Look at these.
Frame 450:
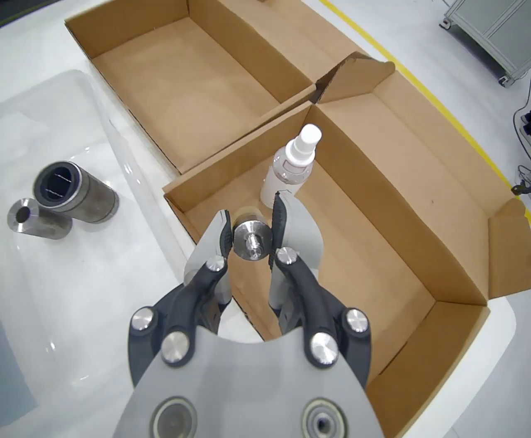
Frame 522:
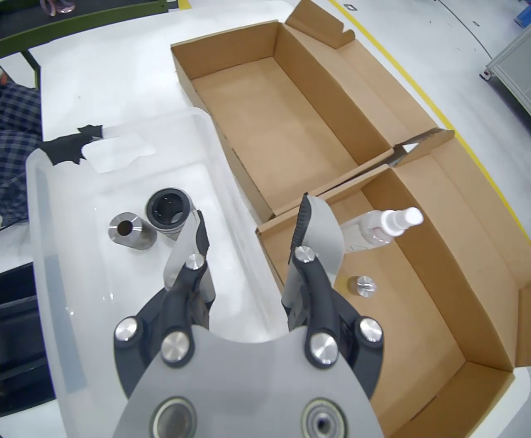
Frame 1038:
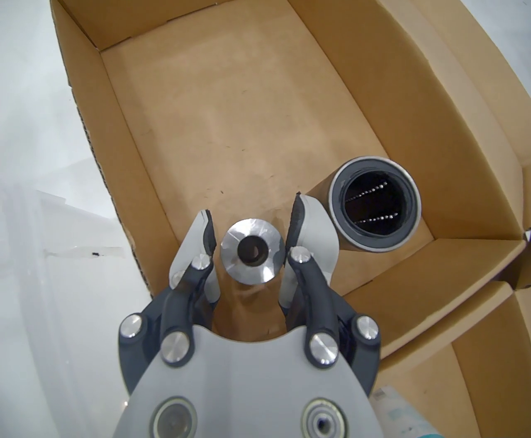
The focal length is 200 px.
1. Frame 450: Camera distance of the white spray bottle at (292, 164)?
16.7 centimeters
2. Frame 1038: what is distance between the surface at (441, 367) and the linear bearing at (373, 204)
17.1 centimeters
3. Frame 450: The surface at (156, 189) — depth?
26.9 centimeters
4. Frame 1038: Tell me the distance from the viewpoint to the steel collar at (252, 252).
11.3 centimeters
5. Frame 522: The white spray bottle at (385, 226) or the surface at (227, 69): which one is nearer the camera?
The white spray bottle at (385, 226)
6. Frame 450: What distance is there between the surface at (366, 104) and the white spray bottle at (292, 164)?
25.1 centimeters
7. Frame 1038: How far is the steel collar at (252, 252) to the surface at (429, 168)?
15.5 centimeters
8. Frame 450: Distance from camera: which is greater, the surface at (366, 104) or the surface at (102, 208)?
The surface at (366, 104)
